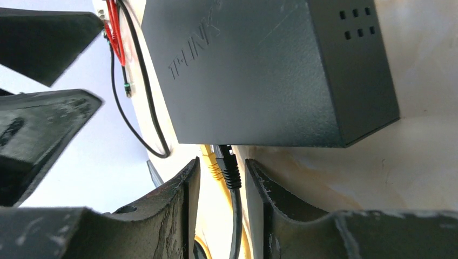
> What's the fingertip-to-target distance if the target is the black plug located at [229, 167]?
about 5 mm
